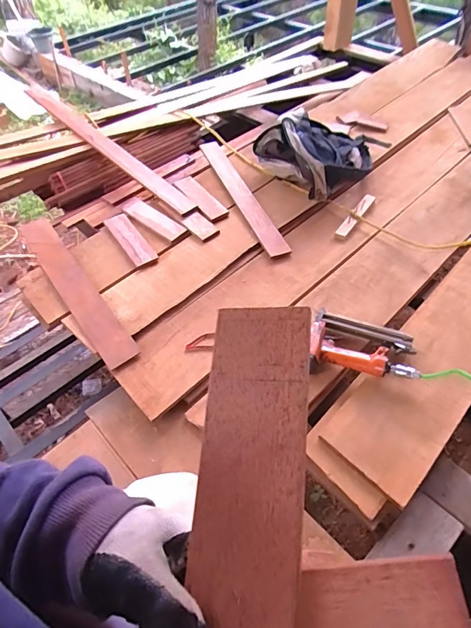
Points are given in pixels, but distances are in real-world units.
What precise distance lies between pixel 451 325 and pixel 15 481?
92.9cm

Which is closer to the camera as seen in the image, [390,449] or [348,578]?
[348,578]

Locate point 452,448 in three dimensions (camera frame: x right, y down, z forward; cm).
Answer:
(81.3, 50.3, 153.9)

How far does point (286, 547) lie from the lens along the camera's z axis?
0.226 meters

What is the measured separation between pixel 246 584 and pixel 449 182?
1.409 meters

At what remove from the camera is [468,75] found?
177.8 centimetres

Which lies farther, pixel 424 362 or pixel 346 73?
pixel 346 73

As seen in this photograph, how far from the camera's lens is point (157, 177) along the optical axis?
1415 mm

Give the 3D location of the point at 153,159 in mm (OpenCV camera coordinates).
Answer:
(-295, -555, 1481)

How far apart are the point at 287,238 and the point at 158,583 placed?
3.444 feet

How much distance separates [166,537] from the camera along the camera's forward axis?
249mm

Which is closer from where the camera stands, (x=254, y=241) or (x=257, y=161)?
(x=254, y=241)

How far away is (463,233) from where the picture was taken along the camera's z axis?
45.68 inches

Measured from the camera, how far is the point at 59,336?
1661 mm

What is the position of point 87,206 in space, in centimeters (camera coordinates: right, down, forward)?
(-48.9, -35.5, 135.6)

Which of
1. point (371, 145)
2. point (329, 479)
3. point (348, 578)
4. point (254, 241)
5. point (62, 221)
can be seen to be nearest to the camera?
point (348, 578)

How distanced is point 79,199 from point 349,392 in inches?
41.80

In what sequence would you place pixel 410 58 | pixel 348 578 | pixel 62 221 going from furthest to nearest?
1. pixel 410 58
2. pixel 62 221
3. pixel 348 578

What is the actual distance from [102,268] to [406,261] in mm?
799

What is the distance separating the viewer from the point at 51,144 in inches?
54.29

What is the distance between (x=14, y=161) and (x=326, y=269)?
3.559ft

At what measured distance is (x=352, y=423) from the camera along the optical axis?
0.806 metres

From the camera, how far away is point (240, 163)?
1.394 m
